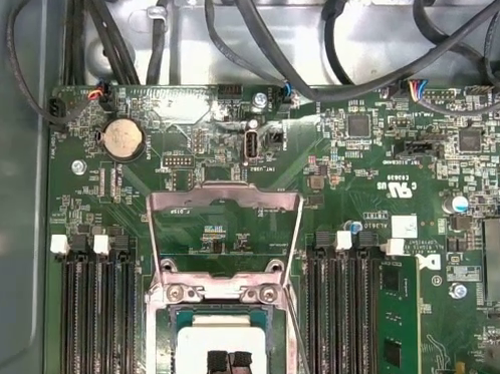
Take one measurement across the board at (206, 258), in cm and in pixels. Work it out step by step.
True size ~ 22.3 cm
Opposite edges: (46, 258), (482, 258)
Apparent size = 482 - 46 = 436 px
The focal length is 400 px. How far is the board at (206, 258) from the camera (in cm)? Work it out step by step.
Depth = focal length * true size / apparent size = 400 * 22.3 / 436 = 20.5 cm
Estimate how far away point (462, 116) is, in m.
0.21
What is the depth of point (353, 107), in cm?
20.8
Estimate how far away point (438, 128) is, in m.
0.21
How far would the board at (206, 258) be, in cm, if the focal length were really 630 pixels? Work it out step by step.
Depth = focal length * true size / apparent size = 630 * 22.3 / 436 = 32.2 cm
